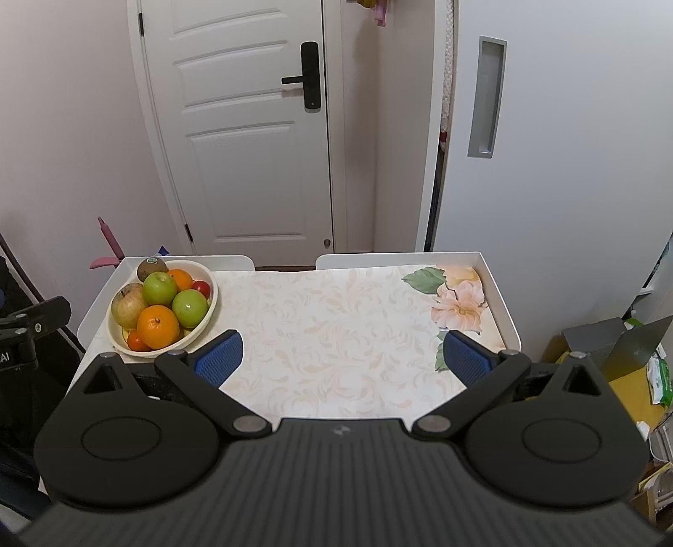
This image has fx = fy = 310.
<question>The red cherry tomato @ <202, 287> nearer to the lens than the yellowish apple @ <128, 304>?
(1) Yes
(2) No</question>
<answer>(2) No</answer>
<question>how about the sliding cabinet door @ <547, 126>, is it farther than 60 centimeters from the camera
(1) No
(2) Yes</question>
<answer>(1) No</answer>
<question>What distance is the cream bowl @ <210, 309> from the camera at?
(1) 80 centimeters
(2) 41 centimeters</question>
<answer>(2) 41 centimeters</answer>
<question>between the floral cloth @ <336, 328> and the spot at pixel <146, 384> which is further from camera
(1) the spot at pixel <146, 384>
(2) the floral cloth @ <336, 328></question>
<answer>(2) the floral cloth @ <336, 328></answer>
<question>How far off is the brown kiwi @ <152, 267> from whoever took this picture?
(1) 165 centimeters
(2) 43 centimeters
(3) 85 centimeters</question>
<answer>(2) 43 centimeters</answer>
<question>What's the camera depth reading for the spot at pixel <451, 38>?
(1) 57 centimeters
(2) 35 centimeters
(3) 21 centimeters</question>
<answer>(2) 35 centimeters</answer>
